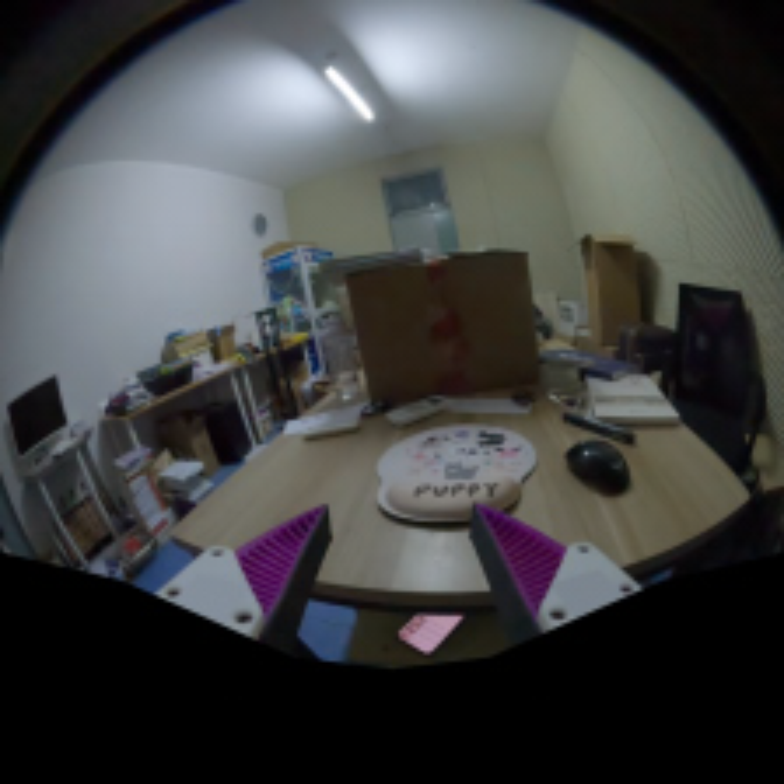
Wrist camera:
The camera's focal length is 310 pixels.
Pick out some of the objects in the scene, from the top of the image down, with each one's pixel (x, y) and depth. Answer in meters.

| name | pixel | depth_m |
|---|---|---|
| cardboard box | [610, 264] | 1.607 |
| cardboard box | [453, 323] | 0.654 |
| cardboard box | [222, 341] | 2.333 |
| clear plastic bottle | [337, 341] | 0.791 |
| cardboard box | [194, 344] | 2.089 |
| white notebook | [635, 397] | 0.442 |
| white notebook | [334, 421] | 0.677 |
| cardboard box | [187, 435] | 1.794 |
| black computer mouse | [600, 467] | 0.284 |
| pink card | [421, 631] | 0.401 |

